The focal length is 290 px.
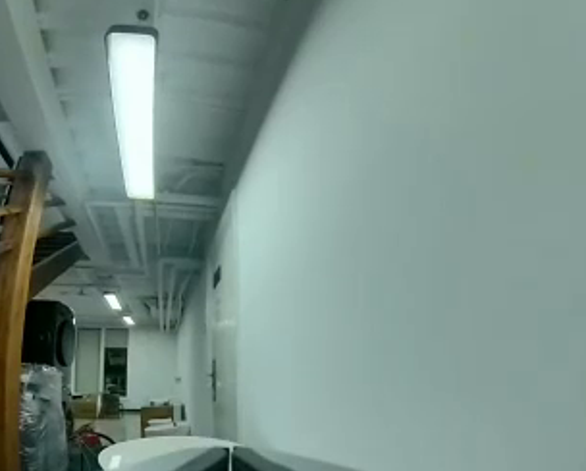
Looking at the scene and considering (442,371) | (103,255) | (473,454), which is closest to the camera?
(473,454)

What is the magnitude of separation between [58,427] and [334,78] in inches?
67.03

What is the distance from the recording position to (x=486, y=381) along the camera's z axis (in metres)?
0.240

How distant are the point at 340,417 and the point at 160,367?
11.098 ft

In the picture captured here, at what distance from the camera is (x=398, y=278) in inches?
14.81

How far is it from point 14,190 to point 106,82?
54.2cm

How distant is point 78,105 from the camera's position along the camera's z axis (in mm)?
973

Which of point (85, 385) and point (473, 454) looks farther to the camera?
point (85, 385)

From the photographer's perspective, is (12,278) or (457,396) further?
(12,278)

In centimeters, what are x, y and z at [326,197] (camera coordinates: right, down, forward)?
(6.3, -7.1, 56.6)

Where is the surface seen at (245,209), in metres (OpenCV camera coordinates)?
(-0.169, -0.098, 1.069)

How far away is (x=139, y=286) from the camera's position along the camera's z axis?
2513 mm

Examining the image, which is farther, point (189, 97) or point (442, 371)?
point (189, 97)

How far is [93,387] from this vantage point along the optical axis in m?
2.630

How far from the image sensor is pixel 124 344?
2913 mm

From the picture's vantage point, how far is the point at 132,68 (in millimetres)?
715

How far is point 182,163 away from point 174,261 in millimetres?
903

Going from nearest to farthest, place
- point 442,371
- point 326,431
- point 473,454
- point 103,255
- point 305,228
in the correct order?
point 473,454, point 442,371, point 326,431, point 305,228, point 103,255

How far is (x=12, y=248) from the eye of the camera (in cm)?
74.1

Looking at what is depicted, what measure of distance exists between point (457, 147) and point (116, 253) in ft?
7.914

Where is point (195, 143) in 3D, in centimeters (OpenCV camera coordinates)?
(-43.3, -43.8, 131.4)

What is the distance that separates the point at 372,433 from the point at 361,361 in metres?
0.106

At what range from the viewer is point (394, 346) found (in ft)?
1.178
